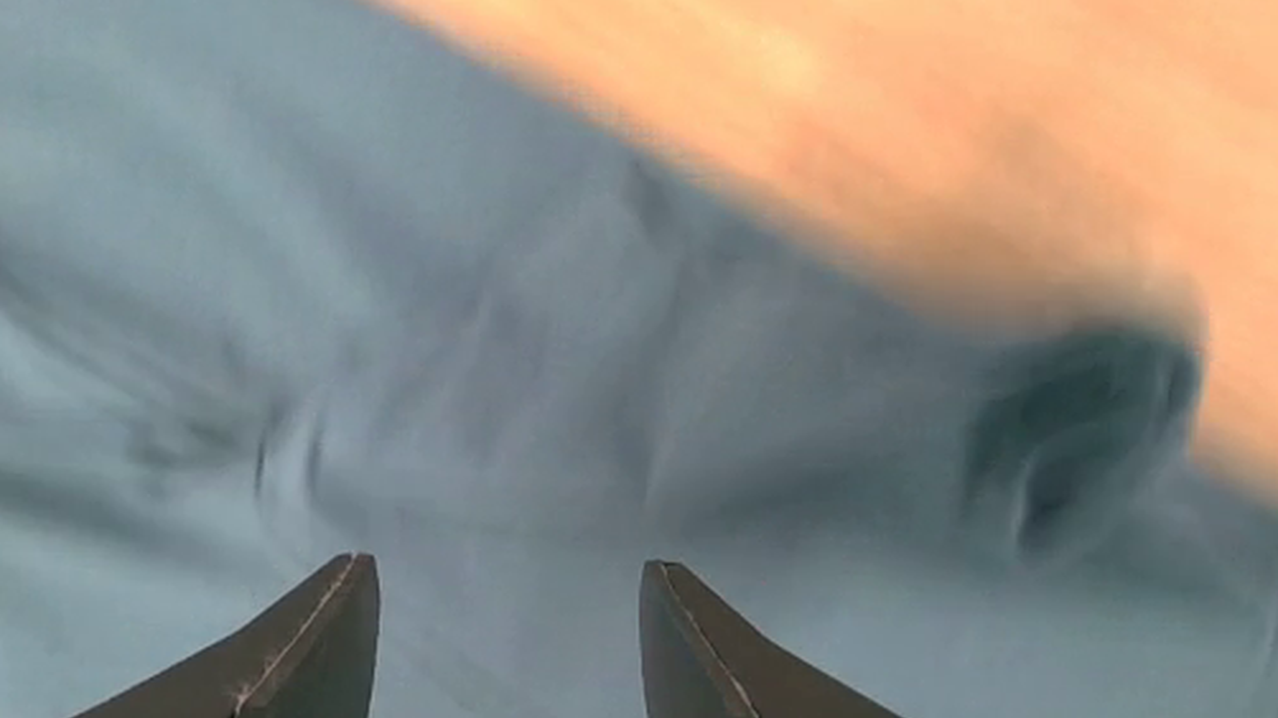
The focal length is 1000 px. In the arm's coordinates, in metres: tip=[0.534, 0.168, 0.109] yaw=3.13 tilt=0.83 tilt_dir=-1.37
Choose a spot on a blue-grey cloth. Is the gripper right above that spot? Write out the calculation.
Blue-grey cloth: at (146, 283)
Spot straight below the gripper: (590, 514)
Error right in the picture ≈ -0.114 m
Error up in the picture ≈ 0.055 m
Picture right, in the arm's axes = (cos(yaw), sin(yaw)) = (cos(3.13), sin(3.13)) = (-1.000, 0.012)
Picture up, in the arm's axes = (-sin(yaw), cos(yaw)) = (-0.012, -1.000)
Move = error right · picture right + error up · picture up = -0.114 · (-1.000, 0.012) + 0.055 · (-0.012, -1.000) = (0.113, -0.056) m
New position = tip + move = (0.534, 0.168) + (0.113, -0.056) = (0.647, 0.112) m
Length of the move = √(0.113² + (-0.056)²) = 0.126 m
Lined up (within 0.02 m)? 0.126 ≥ 0.02, so no
